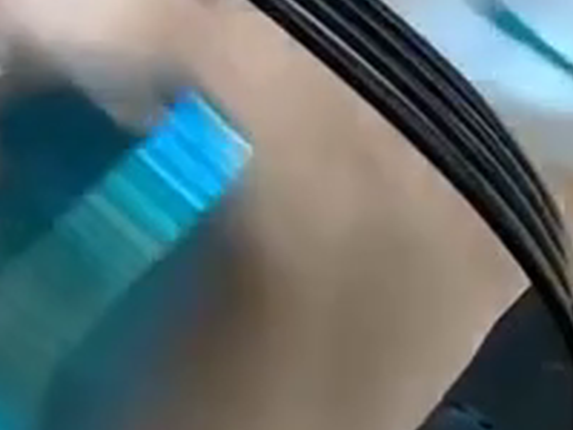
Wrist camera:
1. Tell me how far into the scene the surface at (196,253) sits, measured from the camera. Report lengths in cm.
The camera is 48.3 centimeters from the surface at (196,253).
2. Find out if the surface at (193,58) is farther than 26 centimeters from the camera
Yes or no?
Yes.
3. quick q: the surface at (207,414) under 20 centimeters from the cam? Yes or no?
No.
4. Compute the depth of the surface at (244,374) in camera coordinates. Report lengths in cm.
The depth is 44.7 centimeters.
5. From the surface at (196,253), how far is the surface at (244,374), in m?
0.070 meters
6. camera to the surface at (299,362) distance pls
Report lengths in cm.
44.5 centimeters, roughly.
